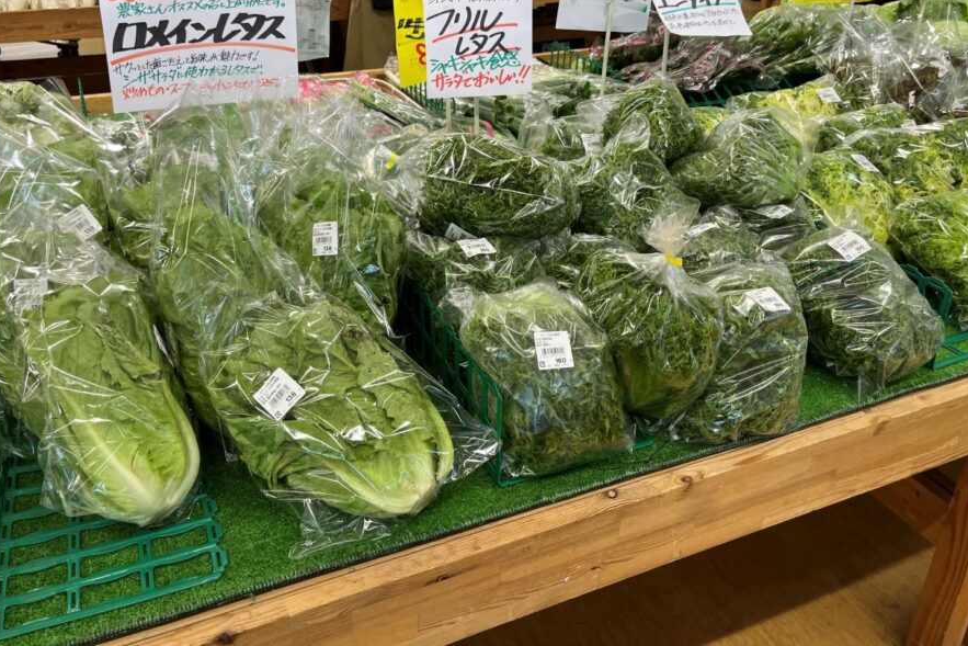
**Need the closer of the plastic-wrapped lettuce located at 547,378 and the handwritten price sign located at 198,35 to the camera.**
the plastic-wrapped lettuce

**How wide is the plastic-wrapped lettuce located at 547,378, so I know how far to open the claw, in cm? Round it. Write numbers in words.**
seventeen centimetres

